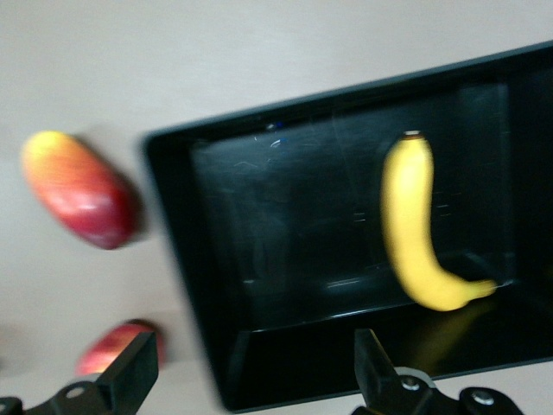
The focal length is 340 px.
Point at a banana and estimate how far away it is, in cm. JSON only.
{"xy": [415, 225], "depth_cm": 30.4}
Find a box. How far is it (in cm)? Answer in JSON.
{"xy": [199, 259], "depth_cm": 29.9}
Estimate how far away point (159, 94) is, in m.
0.31
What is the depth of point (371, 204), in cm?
33.7
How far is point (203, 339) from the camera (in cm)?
27.8
